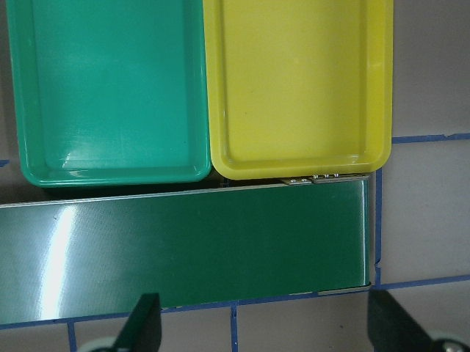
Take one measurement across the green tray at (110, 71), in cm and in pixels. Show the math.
Real span ≈ 24.7 cm
Edge pixels: (14, 94), (205, 86)
Apparent span = √((205 − 14)² + (94 − 86)²) = 191 px
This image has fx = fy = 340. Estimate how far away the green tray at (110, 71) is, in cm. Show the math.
Depth = focal length × real span ÷ apparent span = 340 × 24.7 ÷ 191 = 44.0 cm
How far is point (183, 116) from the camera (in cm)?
48.5
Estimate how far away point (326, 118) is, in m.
0.508
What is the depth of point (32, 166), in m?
0.453
